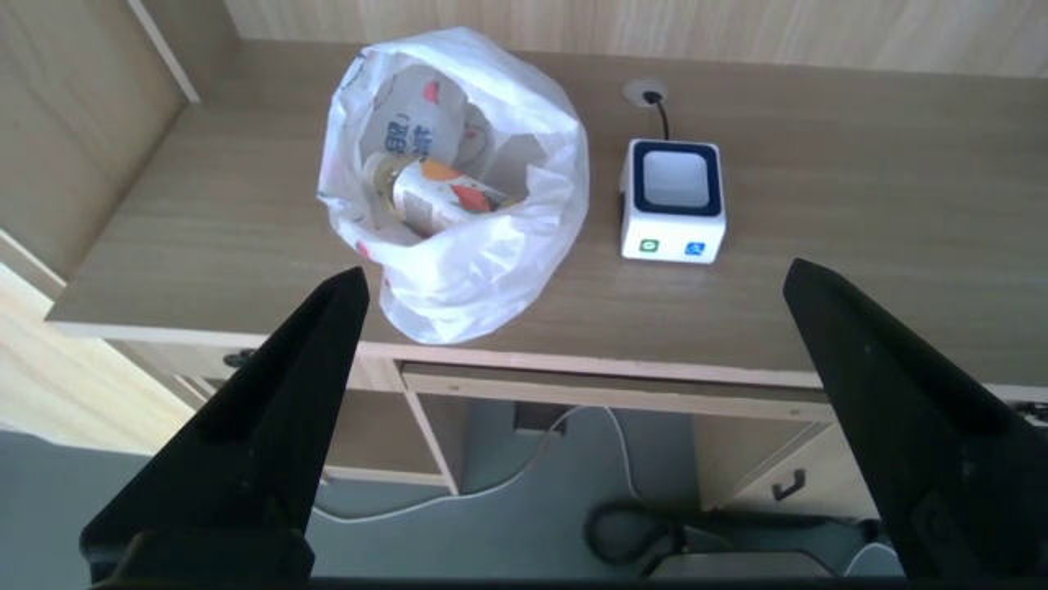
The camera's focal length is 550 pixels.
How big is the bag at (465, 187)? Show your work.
Physical size ~ 28.2 cm
Endpoints: (380, 45), (533, 301)
Size in pixels = sqrt((533 - 380)**2 + (301 - 45)**2) = 298 px
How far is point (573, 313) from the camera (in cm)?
52.4
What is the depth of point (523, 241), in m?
0.449
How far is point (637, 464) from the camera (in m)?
1.151
